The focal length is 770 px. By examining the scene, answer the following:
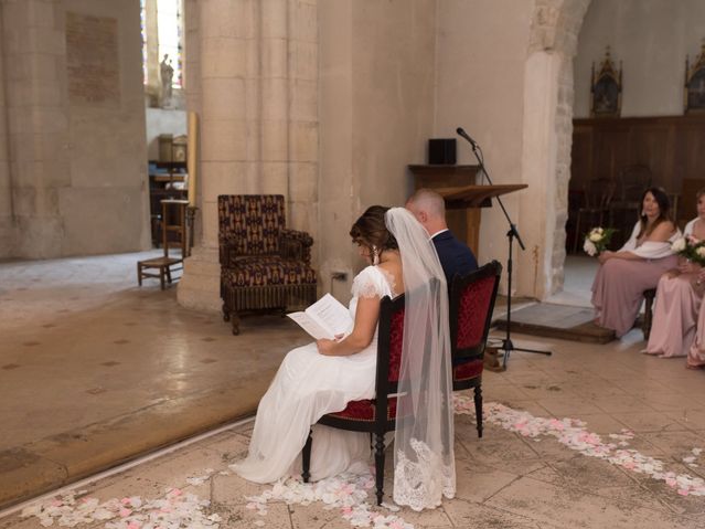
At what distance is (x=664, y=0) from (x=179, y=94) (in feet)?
28.2

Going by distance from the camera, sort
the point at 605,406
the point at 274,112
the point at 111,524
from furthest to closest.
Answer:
the point at 274,112 → the point at 605,406 → the point at 111,524

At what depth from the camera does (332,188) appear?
7.31 m

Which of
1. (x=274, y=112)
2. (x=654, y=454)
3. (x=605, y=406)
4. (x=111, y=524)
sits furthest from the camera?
(x=274, y=112)

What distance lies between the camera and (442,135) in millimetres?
8150

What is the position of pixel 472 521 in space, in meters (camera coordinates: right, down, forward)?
(0.48, 1.02, 3.03)

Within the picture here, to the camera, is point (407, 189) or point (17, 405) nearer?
point (17, 405)

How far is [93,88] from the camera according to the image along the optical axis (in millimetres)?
11116

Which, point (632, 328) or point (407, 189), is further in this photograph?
point (407, 189)

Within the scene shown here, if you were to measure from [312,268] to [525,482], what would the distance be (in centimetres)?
366

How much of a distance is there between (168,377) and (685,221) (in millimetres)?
8176

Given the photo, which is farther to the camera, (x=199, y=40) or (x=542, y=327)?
(x=199, y=40)

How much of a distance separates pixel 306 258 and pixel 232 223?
74 cm

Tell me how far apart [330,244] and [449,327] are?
159 inches

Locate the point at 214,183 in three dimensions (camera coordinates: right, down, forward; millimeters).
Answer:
(-1263, -738, 7027)

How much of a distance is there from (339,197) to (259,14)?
1.79 metres

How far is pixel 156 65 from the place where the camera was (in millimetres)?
14398

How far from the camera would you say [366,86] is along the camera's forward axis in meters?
7.20

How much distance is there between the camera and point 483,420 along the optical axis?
424cm

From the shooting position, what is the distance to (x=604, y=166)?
11.9m

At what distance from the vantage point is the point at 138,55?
1159 centimetres

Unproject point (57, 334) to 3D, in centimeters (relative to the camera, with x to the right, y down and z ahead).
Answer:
(-235, 55, 611)

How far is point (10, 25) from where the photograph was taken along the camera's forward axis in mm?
10515
